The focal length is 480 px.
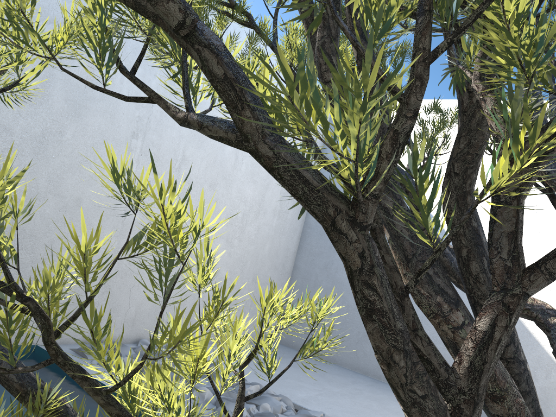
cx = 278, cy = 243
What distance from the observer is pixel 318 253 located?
511cm

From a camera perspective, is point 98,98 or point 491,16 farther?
point 98,98

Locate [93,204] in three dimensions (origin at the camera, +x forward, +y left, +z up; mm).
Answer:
(3161, 1213, 256)

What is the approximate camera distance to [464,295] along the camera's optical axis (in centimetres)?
423

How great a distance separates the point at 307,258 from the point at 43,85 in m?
3.12

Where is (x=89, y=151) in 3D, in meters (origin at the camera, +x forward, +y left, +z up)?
(3.07, 1.21, 0.59)

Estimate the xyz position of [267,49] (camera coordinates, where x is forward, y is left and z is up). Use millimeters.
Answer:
(4277, 89, 1725)

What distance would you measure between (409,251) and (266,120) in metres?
0.33

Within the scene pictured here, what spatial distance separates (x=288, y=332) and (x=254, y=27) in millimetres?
4365

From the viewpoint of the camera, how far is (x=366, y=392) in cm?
392

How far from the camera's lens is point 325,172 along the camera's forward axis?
17.1 feet

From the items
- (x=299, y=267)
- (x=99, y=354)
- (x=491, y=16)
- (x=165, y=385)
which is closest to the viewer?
(x=491, y=16)

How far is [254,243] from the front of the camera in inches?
182

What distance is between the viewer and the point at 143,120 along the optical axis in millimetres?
3356

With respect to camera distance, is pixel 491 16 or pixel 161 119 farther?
pixel 161 119

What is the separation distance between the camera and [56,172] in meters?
2.92

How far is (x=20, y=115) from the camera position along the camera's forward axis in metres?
2.69

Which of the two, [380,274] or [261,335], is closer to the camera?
[380,274]

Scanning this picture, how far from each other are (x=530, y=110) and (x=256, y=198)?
170 inches

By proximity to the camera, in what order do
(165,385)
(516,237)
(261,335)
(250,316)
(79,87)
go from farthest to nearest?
1. (250,316)
2. (79,87)
3. (261,335)
4. (165,385)
5. (516,237)

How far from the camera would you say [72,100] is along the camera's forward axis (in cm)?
292

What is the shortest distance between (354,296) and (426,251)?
30cm

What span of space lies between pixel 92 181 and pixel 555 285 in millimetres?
3597
